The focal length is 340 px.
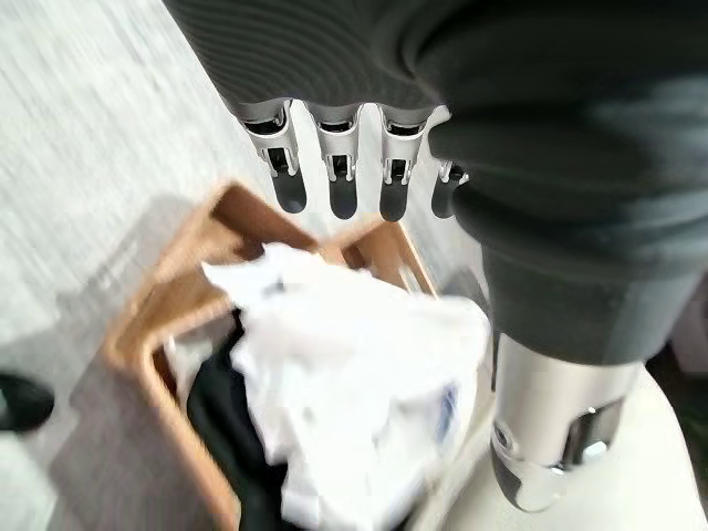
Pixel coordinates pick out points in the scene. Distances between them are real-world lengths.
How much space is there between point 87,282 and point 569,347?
1.921 ft

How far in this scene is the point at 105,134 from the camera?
1.833ft

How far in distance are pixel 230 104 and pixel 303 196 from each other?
0.224ft

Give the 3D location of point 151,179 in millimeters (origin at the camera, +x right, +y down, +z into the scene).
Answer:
(-351, -176, 579)

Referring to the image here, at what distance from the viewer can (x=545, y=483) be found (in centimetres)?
9.6

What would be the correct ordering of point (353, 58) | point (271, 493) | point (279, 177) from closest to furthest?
point (353, 58)
point (279, 177)
point (271, 493)

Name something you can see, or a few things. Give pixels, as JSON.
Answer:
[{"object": "white garment", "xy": [354, 376]}]

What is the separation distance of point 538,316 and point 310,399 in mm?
304

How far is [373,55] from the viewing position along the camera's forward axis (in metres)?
0.065

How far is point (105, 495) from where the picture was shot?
0.412 meters

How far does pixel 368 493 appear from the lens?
0.302 metres

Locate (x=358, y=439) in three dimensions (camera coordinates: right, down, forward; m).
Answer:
(-0.003, 0.144, 0.324)

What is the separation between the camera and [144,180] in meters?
0.571

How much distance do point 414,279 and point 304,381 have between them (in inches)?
13.66

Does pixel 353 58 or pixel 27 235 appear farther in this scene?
pixel 27 235

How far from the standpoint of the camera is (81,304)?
464 millimetres

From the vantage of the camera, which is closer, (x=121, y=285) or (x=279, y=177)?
(x=279, y=177)

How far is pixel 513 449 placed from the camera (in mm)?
97
